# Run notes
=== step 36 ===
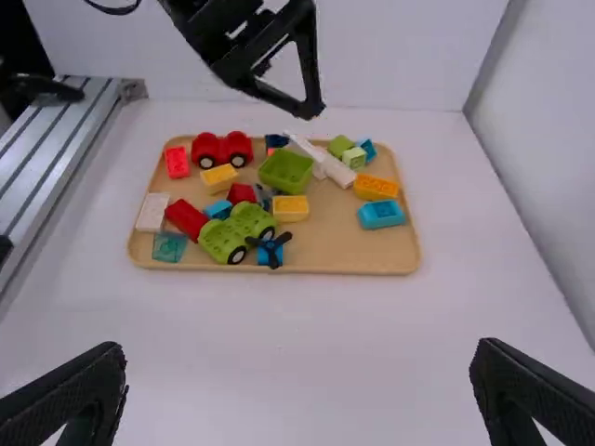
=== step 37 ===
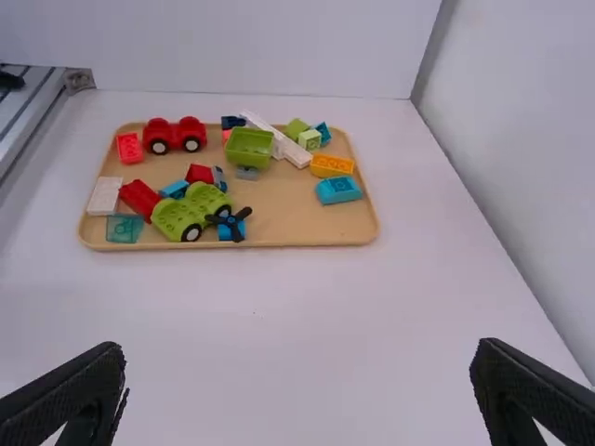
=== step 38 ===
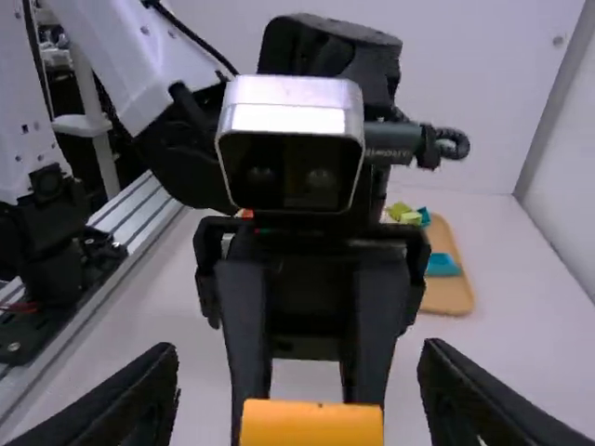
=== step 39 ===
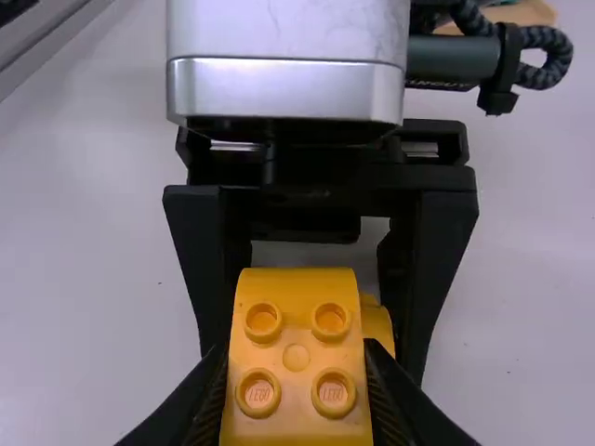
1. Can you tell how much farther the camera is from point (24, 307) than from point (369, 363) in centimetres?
8.1 cm
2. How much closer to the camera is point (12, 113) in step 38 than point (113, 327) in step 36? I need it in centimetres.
9.8 cm
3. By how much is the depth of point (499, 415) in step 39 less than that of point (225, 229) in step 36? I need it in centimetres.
33.7 cm
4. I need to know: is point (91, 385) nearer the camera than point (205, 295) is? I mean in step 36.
yes
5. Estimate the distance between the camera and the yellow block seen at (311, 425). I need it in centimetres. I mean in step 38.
8.0 cm
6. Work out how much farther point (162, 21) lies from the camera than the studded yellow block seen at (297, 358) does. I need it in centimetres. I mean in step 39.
29.9 cm
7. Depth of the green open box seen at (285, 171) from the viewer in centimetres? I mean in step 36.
54.5 cm
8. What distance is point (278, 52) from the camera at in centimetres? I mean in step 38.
18.4 cm
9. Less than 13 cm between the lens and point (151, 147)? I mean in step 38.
no
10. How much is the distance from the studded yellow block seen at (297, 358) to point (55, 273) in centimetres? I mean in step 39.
15.1 cm
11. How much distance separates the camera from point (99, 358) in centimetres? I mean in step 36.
8.3 cm
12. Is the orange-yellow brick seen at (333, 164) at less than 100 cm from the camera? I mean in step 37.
yes
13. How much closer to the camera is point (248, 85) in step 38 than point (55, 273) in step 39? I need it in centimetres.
7.3 cm
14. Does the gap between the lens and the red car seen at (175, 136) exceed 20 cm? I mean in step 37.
yes
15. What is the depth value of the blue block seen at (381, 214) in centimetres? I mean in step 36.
50.5 cm
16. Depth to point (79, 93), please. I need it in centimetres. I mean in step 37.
66.2 cm
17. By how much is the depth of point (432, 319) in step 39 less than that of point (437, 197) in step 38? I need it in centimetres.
67.1 cm
